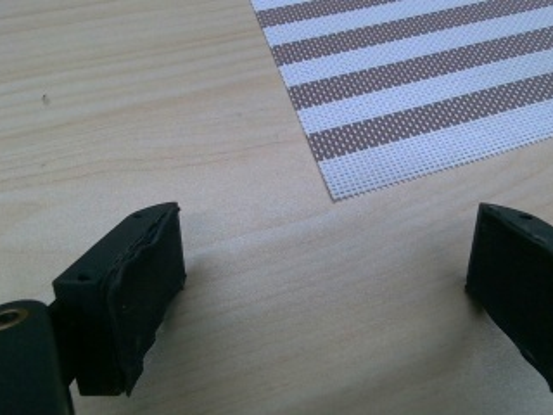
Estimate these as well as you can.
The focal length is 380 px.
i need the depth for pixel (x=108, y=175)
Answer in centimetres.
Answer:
It's roughly 12.2 centimetres from the lens.
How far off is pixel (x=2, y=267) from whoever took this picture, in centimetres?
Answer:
Maybe 10.9 centimetres.
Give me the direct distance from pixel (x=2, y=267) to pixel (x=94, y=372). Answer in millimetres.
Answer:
62 millimetres or so.
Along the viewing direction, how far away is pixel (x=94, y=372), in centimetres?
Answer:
Roughly 6.8 centimetres.
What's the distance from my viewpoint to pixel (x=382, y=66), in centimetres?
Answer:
It's roughly 13.9 centimetres from the lens.
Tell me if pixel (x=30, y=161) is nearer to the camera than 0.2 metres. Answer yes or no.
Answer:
Yes.
